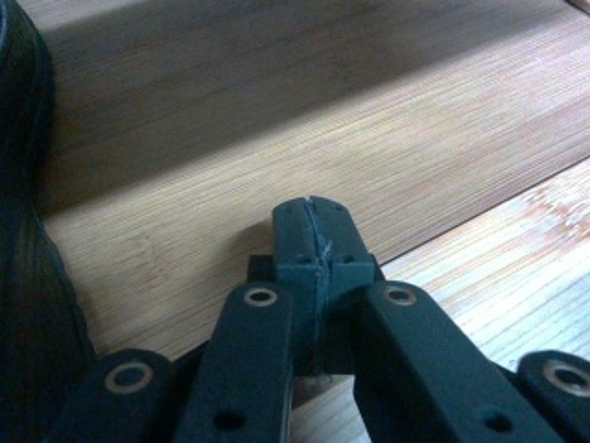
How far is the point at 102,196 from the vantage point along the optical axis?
125mm

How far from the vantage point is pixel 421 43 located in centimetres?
16.6

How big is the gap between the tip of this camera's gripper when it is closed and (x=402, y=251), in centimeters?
3.1

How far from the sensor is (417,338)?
0.06 metres

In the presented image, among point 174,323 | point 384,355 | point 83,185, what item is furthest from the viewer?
point 83,185

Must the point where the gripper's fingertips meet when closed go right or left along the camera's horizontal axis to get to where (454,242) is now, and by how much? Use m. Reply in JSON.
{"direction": "right", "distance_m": 0.045}

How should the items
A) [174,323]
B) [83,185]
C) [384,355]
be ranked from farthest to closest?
[83,185] → [174,323] → [384,355]

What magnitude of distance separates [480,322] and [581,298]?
31 millimetres

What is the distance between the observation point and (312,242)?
8.1 cm

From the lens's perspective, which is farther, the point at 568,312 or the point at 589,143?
the point at 589,143

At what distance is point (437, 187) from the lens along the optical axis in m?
0.13

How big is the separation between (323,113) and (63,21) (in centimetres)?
12.3

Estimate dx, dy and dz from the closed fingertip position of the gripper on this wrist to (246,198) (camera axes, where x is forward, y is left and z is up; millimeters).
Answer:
(15, 18, 9)

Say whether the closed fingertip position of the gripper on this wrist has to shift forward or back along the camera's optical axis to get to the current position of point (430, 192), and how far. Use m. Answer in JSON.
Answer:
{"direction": "forward", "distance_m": 0.018}

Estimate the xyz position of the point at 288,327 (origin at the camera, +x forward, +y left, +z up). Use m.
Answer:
(0.062, 0.001, -0.016)

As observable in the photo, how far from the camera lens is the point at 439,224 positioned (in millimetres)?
125

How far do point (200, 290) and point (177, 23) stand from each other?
0.400 ft

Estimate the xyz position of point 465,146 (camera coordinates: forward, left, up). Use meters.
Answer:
(0.140, -0.058, 0.025)

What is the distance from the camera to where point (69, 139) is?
136 mm

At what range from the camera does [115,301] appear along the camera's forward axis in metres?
0.11

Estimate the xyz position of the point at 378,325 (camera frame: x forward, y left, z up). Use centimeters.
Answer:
(6.7, -1.4, -1.7)

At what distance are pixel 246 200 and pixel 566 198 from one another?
101 mm

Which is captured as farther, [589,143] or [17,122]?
[589,143]

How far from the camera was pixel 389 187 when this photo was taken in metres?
0.13

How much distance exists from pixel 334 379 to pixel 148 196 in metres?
0.08
